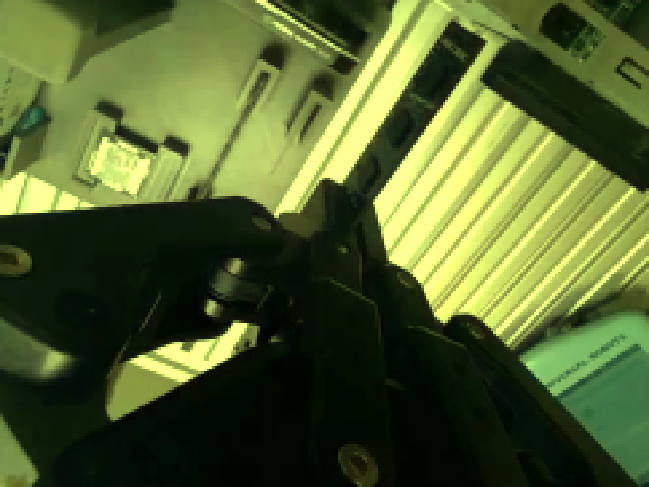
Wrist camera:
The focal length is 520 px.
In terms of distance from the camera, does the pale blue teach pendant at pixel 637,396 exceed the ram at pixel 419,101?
yep
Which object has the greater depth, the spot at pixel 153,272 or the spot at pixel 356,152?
the spot at pixel 356,152
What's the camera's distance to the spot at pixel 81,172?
34.4 cm
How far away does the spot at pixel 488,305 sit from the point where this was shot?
42.0 cm
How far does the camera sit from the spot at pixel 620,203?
37.2 cm
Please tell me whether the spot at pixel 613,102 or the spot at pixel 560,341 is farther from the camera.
the spot at pixel 560,341
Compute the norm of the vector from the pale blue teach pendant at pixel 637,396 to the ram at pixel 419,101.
41.3 cm
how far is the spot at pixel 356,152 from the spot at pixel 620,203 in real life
19.7 cm
